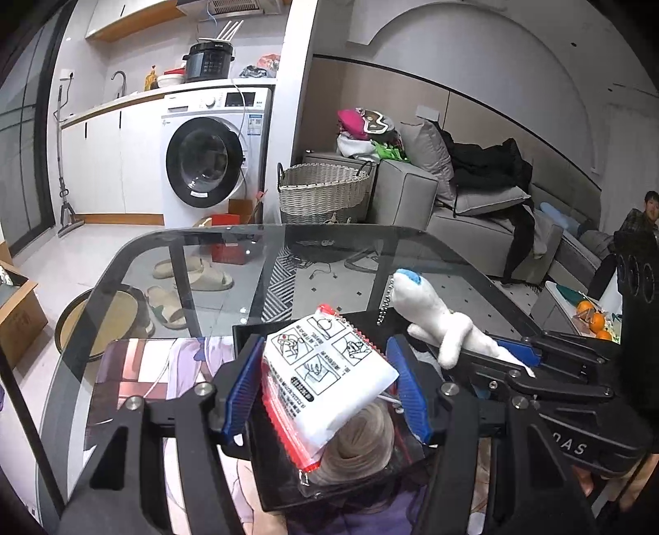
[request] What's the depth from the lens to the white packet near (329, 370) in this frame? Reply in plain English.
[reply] Its depth is about 3.7 inches.
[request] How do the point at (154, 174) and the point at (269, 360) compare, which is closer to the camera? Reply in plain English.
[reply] The point at (269, 360) is nearer.
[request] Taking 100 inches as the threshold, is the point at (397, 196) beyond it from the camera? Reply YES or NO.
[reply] NO
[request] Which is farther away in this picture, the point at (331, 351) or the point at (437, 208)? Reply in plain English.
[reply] The point at (437, 208) is the more distant one.
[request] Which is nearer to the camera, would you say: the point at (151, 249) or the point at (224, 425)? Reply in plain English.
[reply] The point at (224, 425) is closer to the camera.
